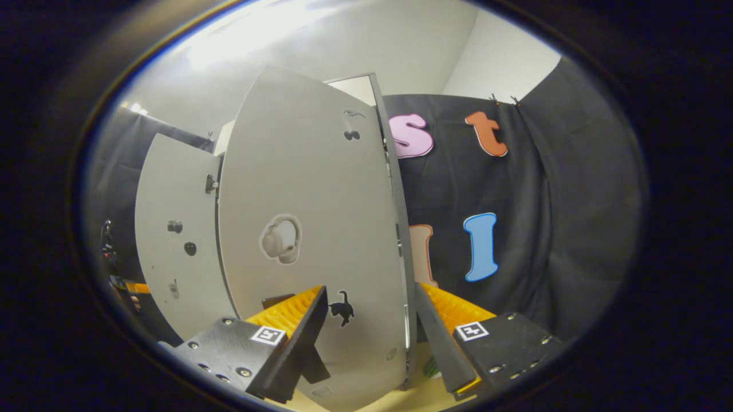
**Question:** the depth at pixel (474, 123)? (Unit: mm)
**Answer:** 675 mm.

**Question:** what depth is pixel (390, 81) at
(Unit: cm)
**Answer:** 176.5 cm.

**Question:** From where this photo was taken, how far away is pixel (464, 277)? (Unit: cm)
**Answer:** 62.2 cm.

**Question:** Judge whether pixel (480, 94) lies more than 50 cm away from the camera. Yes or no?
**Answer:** Yes.

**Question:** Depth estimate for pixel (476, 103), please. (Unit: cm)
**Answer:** 68.9 cm.

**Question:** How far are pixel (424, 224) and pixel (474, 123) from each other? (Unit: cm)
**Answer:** 60.4 cm.

